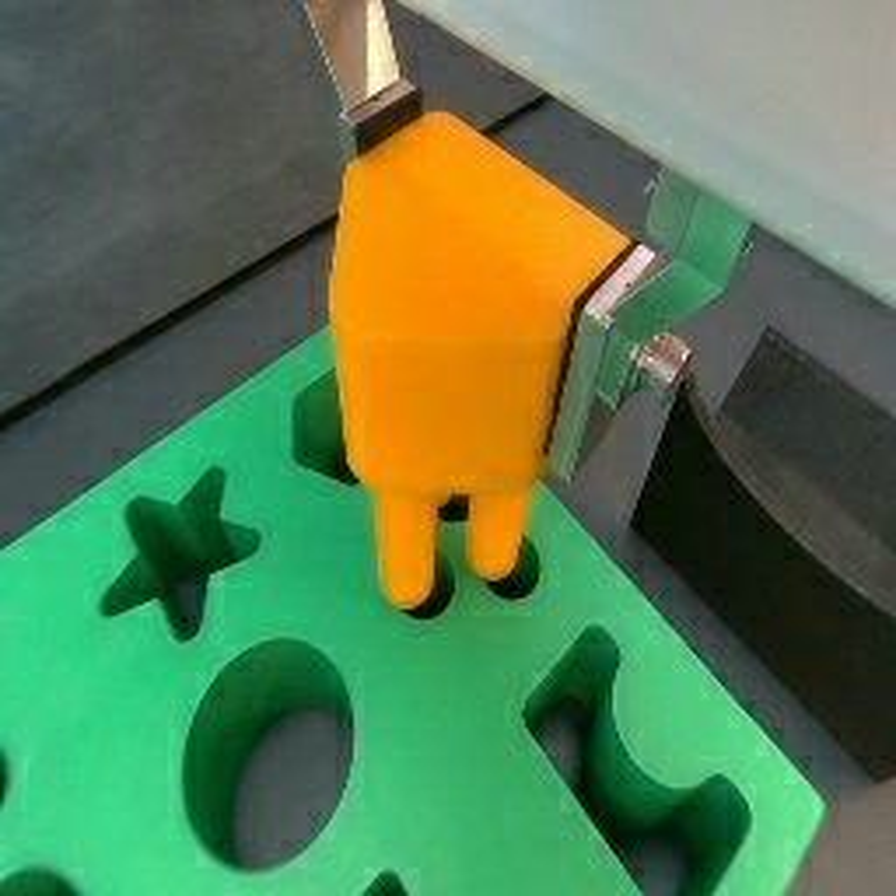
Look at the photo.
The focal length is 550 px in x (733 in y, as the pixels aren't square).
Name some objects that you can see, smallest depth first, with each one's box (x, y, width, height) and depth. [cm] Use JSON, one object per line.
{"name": "green shape sorter board", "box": [0, 332, 822, 564], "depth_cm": 19.1}
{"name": "black curved block", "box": [634, 332, 262, 448], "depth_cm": 19.7}

